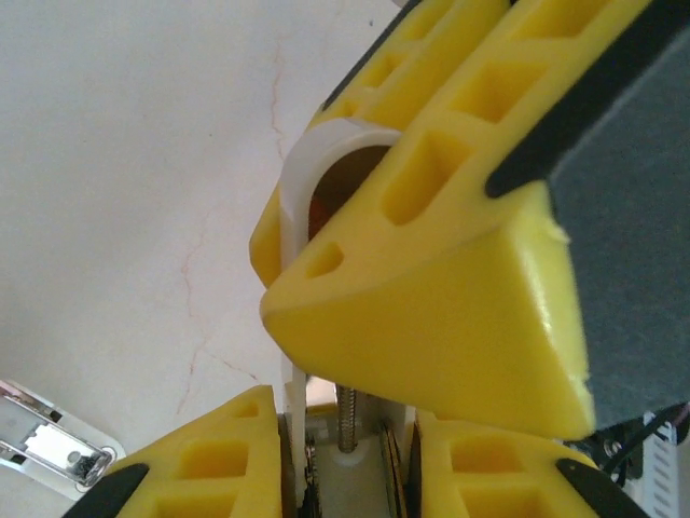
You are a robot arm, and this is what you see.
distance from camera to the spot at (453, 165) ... 4.8 cm
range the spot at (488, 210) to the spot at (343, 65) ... 40.5 cm
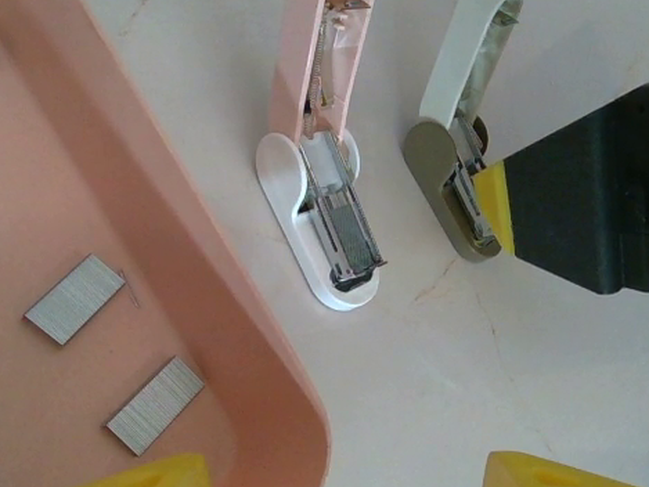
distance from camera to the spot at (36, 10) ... 15.4 cm
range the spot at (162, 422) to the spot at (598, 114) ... 15.3 cm
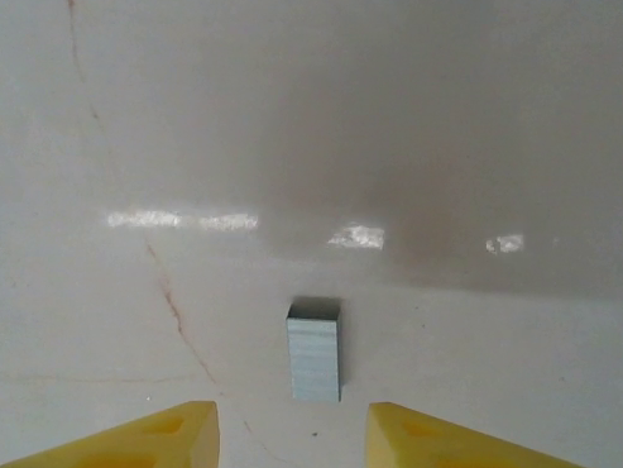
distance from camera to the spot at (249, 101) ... 10.2 cm
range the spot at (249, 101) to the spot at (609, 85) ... 6.7 cm
